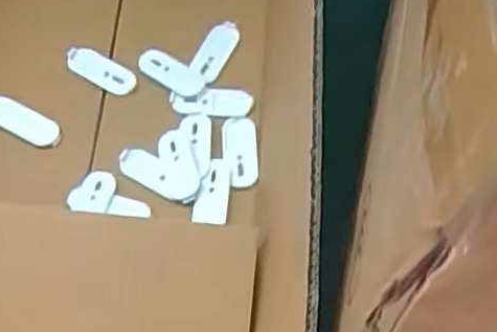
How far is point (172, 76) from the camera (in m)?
0.41
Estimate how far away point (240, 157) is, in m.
0.39
